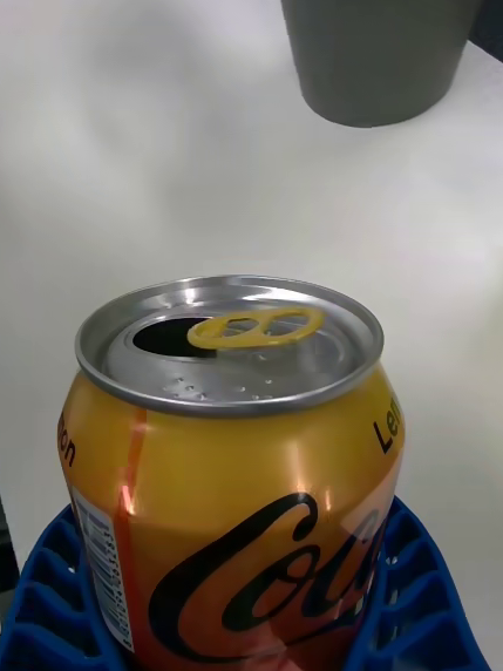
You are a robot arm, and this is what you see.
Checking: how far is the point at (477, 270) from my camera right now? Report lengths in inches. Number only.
14.9

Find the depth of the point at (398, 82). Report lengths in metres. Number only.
0.406

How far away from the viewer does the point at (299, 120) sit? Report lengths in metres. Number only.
0.500

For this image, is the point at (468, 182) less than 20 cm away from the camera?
no

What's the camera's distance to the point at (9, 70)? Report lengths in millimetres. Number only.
676

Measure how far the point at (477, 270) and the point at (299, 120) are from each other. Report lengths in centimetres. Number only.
25.4

